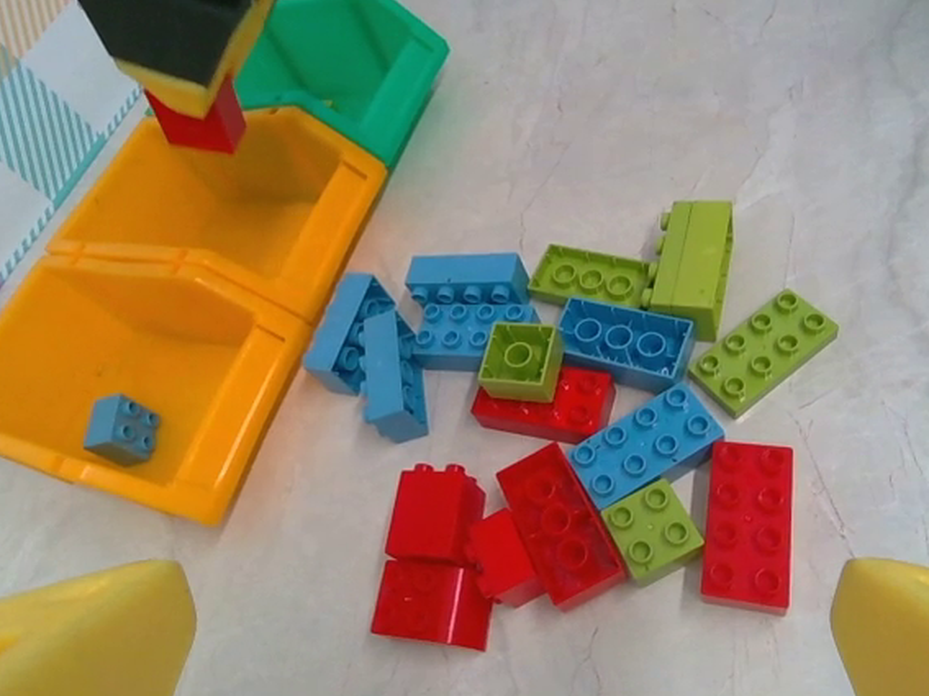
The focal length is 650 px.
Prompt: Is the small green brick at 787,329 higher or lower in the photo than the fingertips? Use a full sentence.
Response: In the photo, the small green brick at 787,329 appears higher than the fingertips.

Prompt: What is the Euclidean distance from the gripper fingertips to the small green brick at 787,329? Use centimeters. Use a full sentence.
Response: The Euclidean distance from the gripper fingertips to the small green brick at 787,329 is 24.7 centimetres.

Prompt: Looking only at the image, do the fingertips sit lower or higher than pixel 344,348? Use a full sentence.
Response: In the image, the fingertips appear lower than pixel 344,348.

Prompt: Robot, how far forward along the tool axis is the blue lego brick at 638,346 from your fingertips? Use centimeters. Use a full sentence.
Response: Moving straight along its axis, the tool tip reaches the level of the blue lego brick at 638,346 after 20.5 centimetres.

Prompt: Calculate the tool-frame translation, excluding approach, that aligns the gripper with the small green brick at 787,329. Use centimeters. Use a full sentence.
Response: The sideways and vertical offset from the gripper's axis to the small green brick at 787,329 is 13.0 centimetres to the right and 4.9 centimetres down.

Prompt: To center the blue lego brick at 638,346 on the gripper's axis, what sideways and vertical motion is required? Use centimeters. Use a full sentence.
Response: To center the blue lego brick at 638,346 on the tool axis, the gripper moves 6.1 centimetres to the right and 5.8 centimetres down.

